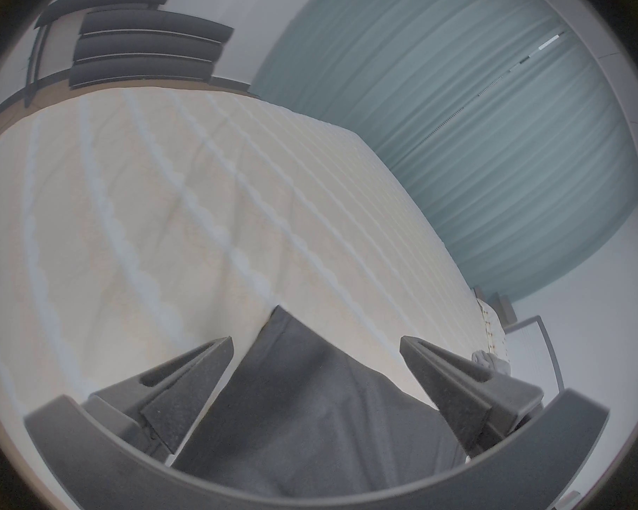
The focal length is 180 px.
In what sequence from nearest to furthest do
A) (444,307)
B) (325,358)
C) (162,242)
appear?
(162,242) < (325,358) < (444,307)

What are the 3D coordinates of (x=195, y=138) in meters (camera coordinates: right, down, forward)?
(-0.166, -0.157, 0.190)

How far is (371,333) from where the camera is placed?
22.5cm

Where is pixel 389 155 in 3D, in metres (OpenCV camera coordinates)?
(0.533, -0.750, 1.227)

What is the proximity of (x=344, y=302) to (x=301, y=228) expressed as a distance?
110mm

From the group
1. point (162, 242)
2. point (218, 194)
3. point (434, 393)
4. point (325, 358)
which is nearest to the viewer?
point (434, 393)

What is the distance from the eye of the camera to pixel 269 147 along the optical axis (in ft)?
0.950

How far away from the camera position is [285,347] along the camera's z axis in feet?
0.452

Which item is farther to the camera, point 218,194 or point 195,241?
point 218,194

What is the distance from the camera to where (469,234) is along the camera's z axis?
1.210m

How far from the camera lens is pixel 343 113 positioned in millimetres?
1212

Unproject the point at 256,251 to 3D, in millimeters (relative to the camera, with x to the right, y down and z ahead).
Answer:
(-62, -3, 175)

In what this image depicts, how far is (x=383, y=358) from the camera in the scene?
0.215m

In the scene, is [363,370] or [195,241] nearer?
[195,241]

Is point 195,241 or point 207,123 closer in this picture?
point 195,241

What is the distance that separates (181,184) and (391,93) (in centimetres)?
152.9

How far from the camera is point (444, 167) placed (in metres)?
1.086

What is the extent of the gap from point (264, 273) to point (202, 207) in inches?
3.59

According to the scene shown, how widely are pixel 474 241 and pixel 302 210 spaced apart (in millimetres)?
1607

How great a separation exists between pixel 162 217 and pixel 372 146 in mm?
1482

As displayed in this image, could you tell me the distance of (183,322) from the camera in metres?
0.107

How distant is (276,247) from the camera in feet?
0.638

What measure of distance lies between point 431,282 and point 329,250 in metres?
0.403
